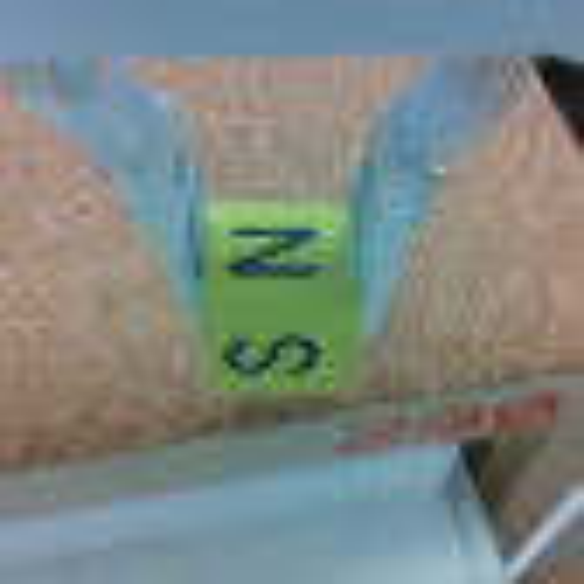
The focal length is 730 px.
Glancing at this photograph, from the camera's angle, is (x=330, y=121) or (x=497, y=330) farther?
(x=330, y=121)

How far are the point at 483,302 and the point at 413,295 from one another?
24 mm

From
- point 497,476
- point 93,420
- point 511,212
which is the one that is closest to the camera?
point 93,420

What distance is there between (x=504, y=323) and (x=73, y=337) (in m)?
0.14

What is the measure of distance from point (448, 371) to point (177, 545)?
14.4 centimetres

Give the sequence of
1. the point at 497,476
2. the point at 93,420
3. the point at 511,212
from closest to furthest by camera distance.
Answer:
the point at 93,420 → the point at 511,212 → the point at 497,476

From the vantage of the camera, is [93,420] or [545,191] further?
[545,191]

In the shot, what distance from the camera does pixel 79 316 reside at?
246 mm

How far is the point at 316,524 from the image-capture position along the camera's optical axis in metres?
0.31

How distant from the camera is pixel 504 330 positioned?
0.802 feet

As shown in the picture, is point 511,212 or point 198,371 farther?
point 511,212

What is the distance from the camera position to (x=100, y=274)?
10.08 inches

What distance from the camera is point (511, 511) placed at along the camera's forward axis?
33.3cm

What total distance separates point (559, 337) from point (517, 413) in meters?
0.03

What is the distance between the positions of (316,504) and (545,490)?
0.10 meters

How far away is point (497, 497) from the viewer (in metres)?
0.33

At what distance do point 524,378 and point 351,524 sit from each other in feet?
0.38

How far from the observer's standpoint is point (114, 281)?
0.25 m

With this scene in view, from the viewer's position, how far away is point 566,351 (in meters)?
0.24

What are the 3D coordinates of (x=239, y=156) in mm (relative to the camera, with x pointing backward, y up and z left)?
(-292, 55, 24)

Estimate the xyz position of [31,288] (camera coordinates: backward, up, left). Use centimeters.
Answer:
(-25.3, 0.2, 9.2)

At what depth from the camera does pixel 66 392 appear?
230mm

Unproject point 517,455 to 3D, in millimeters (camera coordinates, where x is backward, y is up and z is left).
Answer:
(-310, -69, -92)
